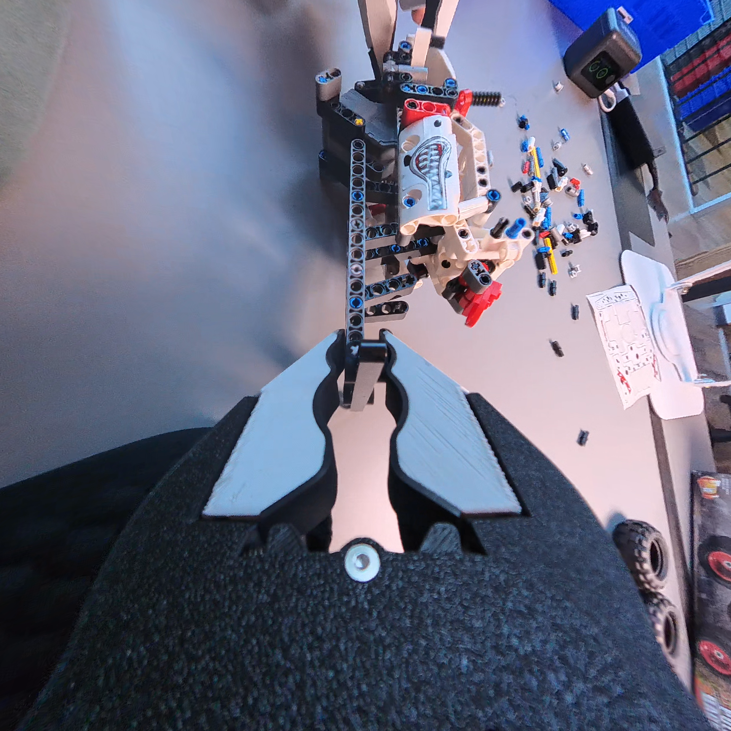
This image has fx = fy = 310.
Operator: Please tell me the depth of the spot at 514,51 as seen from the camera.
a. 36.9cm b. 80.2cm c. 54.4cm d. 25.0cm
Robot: a. 36.9cm
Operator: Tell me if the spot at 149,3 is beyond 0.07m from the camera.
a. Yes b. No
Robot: a. Yes
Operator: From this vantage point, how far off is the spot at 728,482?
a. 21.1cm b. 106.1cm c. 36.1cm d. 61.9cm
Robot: c. 36.1cm
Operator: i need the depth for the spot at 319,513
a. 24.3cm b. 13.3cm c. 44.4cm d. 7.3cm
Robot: d. 7.3cm
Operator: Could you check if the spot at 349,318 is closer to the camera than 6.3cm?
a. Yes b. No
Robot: b. No
